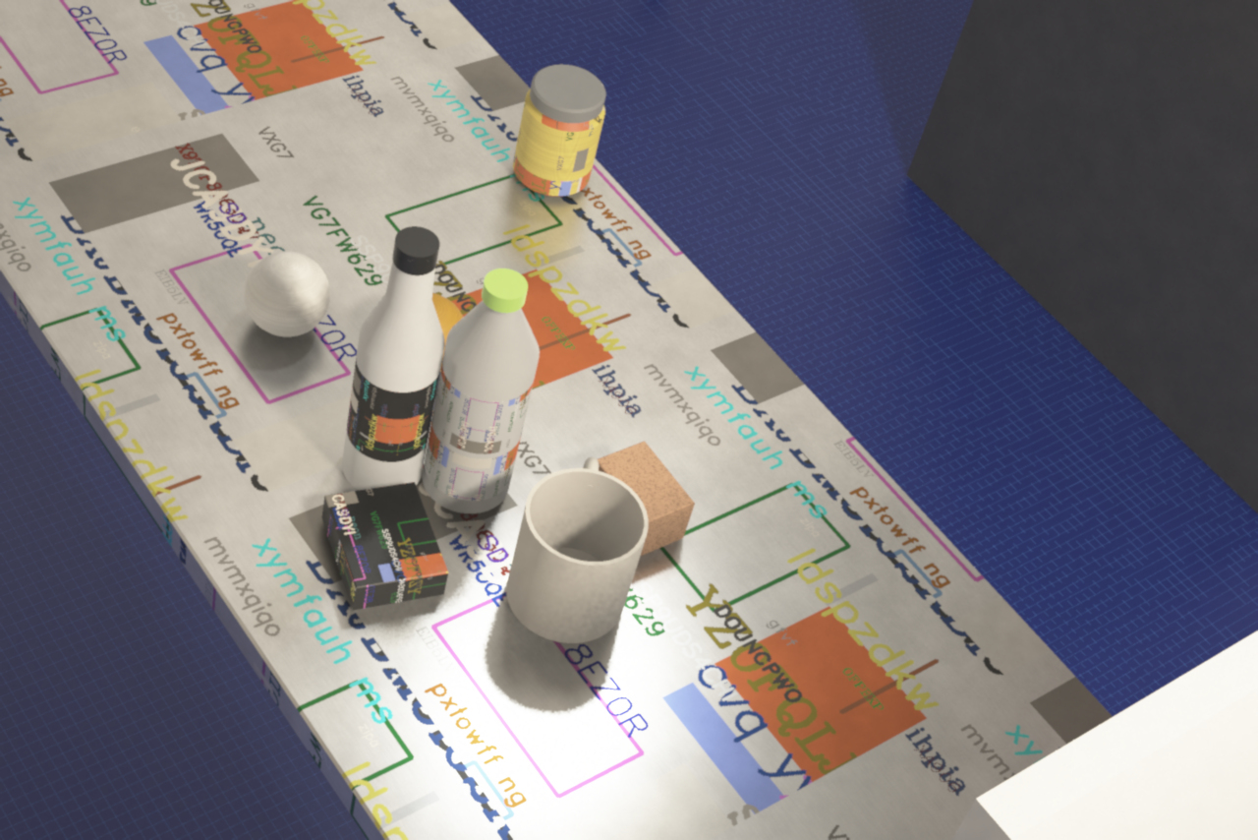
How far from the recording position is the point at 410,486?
4.837ft

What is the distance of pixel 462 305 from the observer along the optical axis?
5.408ft

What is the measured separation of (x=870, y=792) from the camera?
4.607ft

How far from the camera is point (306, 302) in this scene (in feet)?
5.073

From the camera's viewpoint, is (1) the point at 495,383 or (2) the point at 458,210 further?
(2) the point at 458,210

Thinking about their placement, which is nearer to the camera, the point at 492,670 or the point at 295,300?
the point at 492,670

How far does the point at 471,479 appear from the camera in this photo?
1.474 m

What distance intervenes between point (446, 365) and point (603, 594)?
19.4 cm

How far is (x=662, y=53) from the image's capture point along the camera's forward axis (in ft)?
11.407

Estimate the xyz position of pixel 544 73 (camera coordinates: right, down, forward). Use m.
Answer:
(-0.071, -0.293, 1.714)

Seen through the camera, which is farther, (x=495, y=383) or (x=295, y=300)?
(x=295, y=300)

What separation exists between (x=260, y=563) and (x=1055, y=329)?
2.002 metres

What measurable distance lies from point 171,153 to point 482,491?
1.467ft

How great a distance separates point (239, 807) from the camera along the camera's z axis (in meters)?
2.349

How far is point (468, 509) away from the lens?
4.917 feet

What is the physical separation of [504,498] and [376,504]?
0.108 m

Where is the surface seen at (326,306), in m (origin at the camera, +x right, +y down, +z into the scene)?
(-0.234, -0.088, 1.569)
